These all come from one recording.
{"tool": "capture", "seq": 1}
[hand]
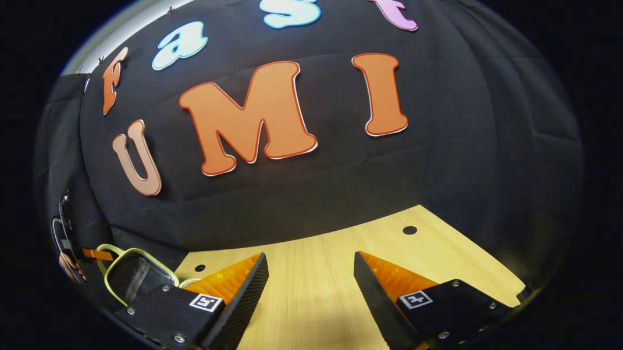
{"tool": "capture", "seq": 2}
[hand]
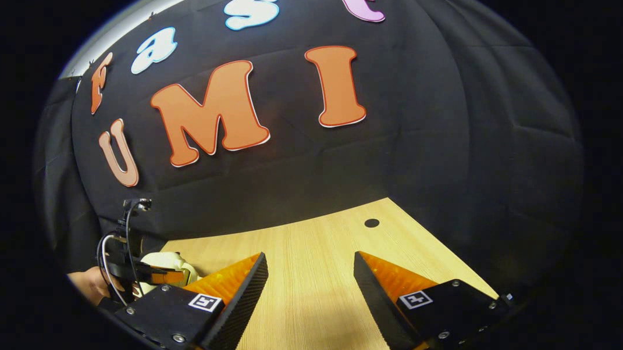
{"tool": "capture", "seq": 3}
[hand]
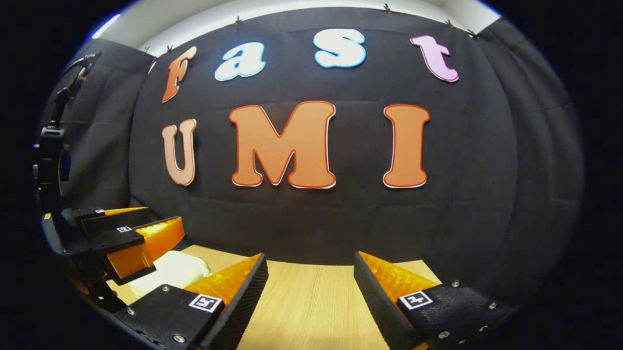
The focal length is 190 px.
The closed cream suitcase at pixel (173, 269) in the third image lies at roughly 347 millimeters from the camera.
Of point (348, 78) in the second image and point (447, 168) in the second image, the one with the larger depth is point (447, 168) in the second image.
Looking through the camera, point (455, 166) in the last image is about 532 millimeters away.
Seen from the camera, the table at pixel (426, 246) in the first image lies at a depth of 484 millimeters.
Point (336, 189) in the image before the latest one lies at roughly 675 millimeters from the camera.
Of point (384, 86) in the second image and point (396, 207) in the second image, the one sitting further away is point (396, 207) in the second image.
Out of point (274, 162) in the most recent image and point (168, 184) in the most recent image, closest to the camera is point (274, 162) in the most recent image.
